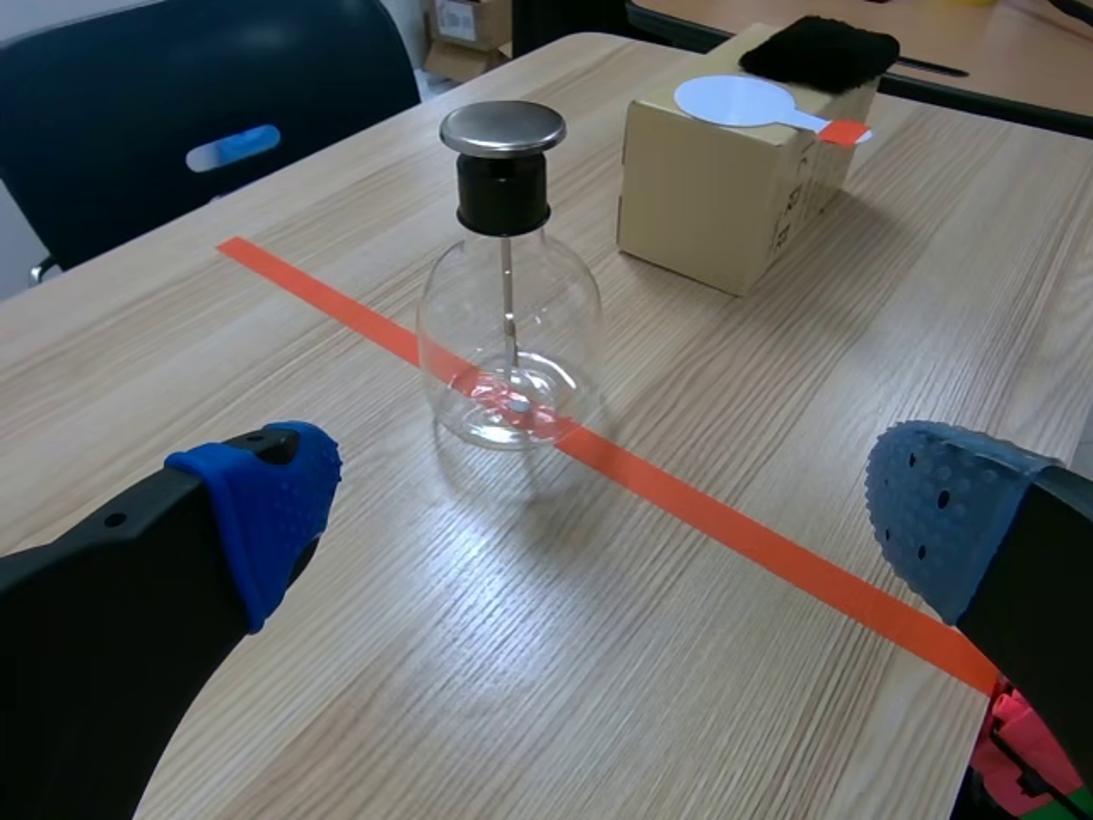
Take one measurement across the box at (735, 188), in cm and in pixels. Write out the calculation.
Real size ≈ 13.3 cm
Edges: (659, 84), (782, 252)
Apparent size = sqrt((782 - 659)^2 + (252 - 84)^2) = 208 px
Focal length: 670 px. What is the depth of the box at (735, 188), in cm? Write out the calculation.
Depth = focal length * real size / apparent size = 670 * 13.3 / 208 = 42.8 cm
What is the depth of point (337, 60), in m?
0.749
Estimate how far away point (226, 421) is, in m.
0.367
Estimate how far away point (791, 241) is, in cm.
46.5
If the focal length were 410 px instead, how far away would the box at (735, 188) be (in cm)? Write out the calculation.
Depth = focal length * real size / apparent size = 410 * 13.3 / 208 = 26.2 cm
